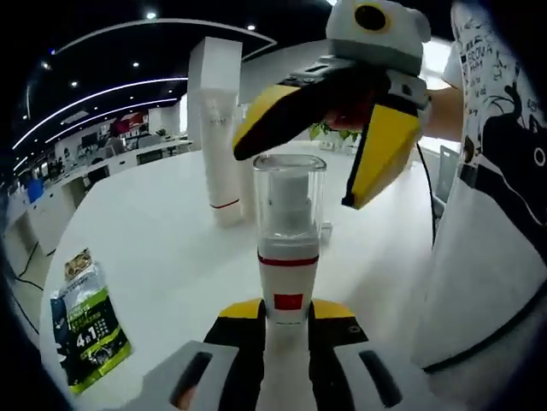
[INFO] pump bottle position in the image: x=288, y=257
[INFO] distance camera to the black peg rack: Not visible
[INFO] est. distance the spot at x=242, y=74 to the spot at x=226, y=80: 113.9 cm
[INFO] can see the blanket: No
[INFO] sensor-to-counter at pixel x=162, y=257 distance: 18.2 cm
